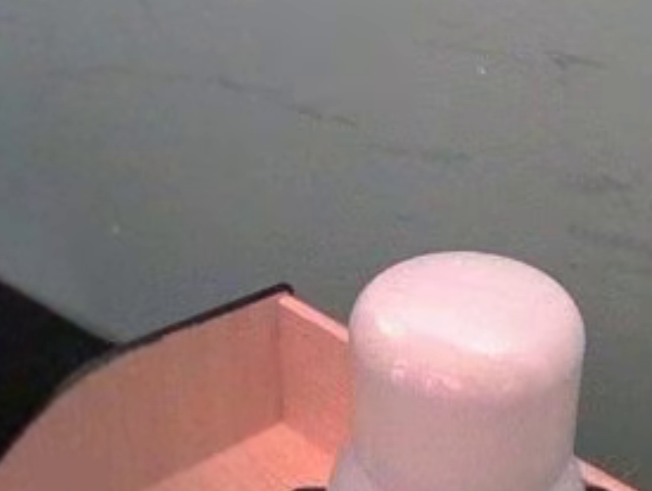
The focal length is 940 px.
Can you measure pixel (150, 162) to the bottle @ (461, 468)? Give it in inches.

15.4 in

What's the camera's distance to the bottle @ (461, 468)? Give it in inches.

4.9 in

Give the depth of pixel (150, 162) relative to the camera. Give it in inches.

19.5 in

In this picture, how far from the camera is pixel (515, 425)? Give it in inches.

4.8 in

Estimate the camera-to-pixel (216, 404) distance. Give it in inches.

13.2 in

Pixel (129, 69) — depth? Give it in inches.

18.9 in

